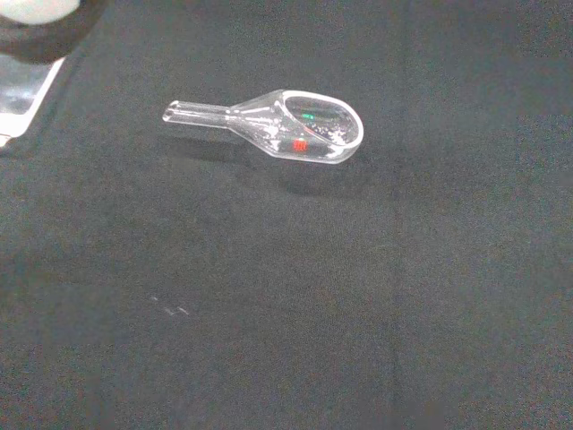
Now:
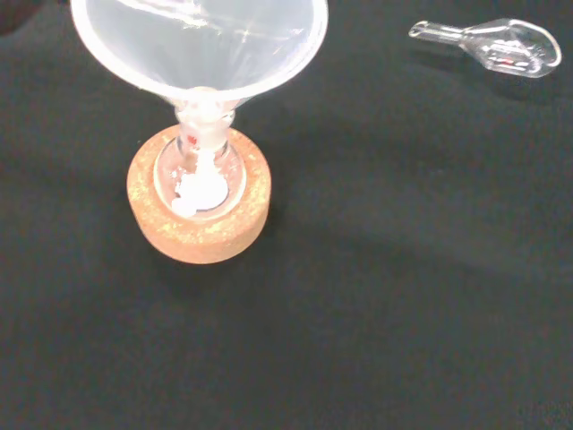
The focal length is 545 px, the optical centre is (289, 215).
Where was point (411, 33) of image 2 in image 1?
[164, 117]
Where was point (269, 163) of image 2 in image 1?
out of view
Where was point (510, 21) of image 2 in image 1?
[289, 94]
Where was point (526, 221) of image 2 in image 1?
[300, 374]
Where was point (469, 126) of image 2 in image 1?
[235, 235]
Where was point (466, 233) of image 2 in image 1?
[203, 401]
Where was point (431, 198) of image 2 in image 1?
[158, 348]
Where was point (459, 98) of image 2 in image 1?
[228, 196]
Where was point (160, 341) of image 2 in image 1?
out of view
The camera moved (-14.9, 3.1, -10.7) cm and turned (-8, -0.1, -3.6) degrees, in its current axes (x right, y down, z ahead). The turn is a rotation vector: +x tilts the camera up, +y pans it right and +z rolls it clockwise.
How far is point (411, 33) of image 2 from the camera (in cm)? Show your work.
Same point in image 1: (164, 117)
Lens distortion: small
Without the rotation = (164, 117) rotated by (8, 0.1, 3.6) degrees = (169, 28)
Shift in x = 169 - 411 = -242 px
Pixels from centre = 169 - 289 = -120 px
Depth = (focal length * move right - pixels from centre * move ahead) / shift = (545 * (-14.9) - (-120) * (-10.7)) / (-242) = (-8120.5 - 1284) / (-242) = -9404.5 / (-242) = 38.9 cm
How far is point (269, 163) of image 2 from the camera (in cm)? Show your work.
Same point in image 1: out of view, so can't triangulate
Depth ≈ 34.8 cm
